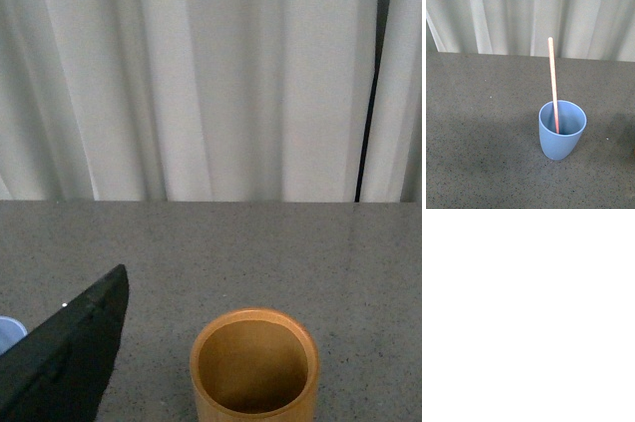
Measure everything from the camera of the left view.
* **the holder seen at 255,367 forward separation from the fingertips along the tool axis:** 12.1 cm
